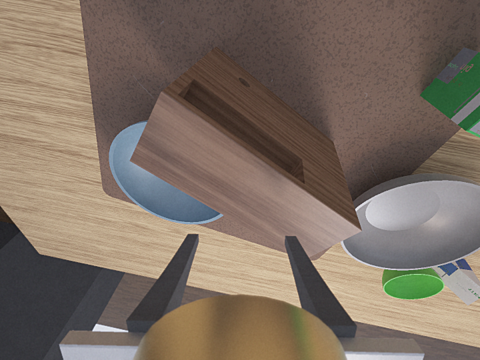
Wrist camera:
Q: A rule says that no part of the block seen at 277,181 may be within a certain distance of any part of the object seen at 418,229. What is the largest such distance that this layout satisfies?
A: Around 0.063 metres
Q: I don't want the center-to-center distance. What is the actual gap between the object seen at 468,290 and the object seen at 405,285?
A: Around 0.023 metres
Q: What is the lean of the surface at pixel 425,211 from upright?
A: Around 90 deg
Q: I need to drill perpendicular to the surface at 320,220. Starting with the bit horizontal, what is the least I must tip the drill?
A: Around 90 deg
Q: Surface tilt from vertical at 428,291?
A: Around 9 deg
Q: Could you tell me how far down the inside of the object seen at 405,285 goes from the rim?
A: Around 0.038 metres
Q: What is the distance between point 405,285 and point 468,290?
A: Around 0.080 metres
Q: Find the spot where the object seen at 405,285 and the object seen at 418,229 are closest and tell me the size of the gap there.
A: Around 0.013 metres
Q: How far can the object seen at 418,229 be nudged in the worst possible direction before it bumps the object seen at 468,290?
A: Around 0.068 metres
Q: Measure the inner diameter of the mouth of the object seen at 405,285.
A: Around 0.080 metres
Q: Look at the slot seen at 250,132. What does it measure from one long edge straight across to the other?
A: Around 0.032 metres
